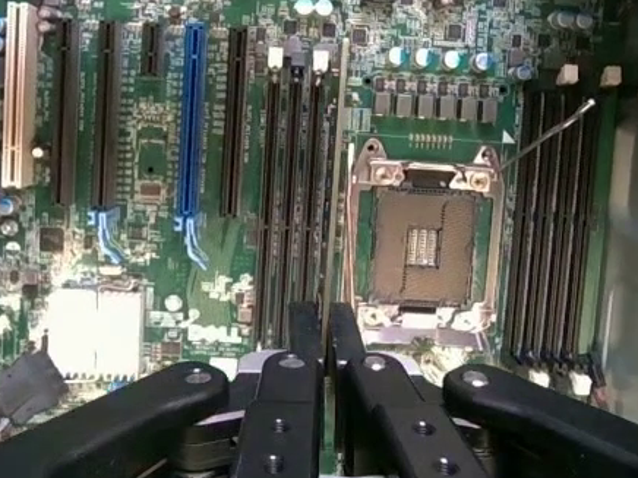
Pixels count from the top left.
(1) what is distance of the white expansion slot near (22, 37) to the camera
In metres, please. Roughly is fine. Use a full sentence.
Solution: From the viewpoint of this photo, the white expansion slot near (22, 37) is 0.26 meters away.
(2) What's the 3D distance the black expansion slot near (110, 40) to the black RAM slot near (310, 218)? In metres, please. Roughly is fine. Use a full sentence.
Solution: distance from the black expansion slot near (110, 40) to the black RAM slot near (310, 218) is roughly 0.13 meters
